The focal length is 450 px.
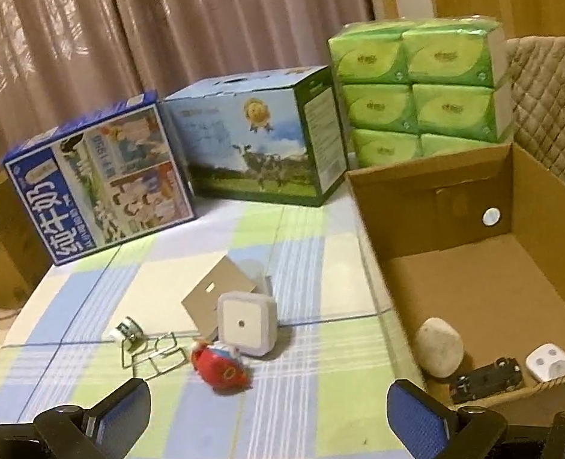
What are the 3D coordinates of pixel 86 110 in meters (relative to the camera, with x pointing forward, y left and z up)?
(1.645, 0.779, 0.497)

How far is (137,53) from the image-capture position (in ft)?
4.828

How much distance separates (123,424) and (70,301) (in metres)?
0.615

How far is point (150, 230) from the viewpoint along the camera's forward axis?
75.5 cm

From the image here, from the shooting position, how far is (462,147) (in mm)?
623

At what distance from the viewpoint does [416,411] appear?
10.3cm

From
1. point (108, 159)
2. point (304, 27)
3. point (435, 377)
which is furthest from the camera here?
point (304, 27)

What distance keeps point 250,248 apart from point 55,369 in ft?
1.062

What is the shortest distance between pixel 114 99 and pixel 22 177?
110.8 cm

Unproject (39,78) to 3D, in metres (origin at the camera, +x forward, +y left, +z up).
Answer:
(1.578, 0.984, 0.645)

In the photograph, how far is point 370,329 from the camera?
461 millimetres

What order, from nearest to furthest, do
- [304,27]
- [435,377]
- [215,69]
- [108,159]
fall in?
[435,377] < [108,159] < [304,27] < [215,69]

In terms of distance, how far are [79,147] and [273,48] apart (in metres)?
1.055

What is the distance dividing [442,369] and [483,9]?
0.658 meters

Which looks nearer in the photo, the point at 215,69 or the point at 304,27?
the point at 304,27

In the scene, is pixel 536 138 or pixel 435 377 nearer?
pixel 435 377

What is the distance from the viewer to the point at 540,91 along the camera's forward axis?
2.302 ft

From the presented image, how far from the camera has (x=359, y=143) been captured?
0.750 metres

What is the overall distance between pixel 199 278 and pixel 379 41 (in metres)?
0.435

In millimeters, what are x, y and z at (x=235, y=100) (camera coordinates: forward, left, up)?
(668, 71, 199)

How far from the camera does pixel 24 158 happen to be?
0.635 meters

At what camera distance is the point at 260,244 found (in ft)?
2.141

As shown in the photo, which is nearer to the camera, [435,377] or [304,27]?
[435,377]
